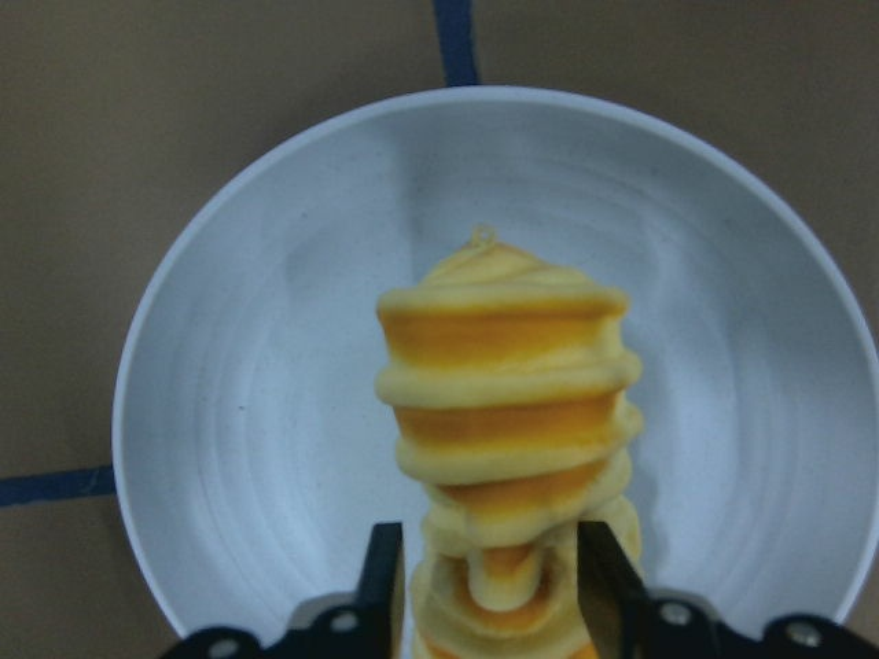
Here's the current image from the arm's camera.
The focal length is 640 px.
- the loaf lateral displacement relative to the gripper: 1 millimetre right
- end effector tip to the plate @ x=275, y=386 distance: 79 millimetres
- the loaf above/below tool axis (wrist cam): 45 millimetres up
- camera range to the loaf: 135 millimetres
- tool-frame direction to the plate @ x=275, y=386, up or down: up
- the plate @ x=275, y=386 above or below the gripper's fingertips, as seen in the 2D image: above
